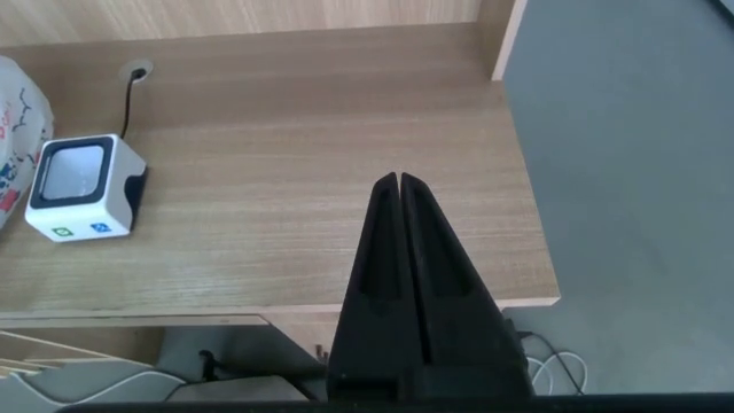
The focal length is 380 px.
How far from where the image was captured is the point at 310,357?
1.003 meters

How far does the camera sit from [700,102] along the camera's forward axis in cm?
150.2

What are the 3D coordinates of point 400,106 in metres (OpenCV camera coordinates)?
(0.051, -0.146, 0.547)

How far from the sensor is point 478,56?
23.32 inches

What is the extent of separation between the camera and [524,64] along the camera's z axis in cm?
163.8

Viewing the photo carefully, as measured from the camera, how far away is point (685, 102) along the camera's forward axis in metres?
1.504

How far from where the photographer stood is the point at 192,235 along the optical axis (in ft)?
1.491

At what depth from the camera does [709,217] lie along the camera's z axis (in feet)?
4.041

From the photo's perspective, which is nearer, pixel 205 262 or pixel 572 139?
pixel 205 262

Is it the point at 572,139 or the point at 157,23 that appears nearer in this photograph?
the point at 157,23

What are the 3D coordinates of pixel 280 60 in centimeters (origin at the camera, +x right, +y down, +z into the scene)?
(-13.9, -23.6, 60.4)

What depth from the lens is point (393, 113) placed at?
54.1cm

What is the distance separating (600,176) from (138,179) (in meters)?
1.414

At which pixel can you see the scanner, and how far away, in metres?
(78, 187), 0.425 metres

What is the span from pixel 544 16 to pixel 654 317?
1451 mm

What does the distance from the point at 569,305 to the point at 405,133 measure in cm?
88.2

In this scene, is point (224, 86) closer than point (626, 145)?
Yes

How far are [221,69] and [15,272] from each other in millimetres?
386
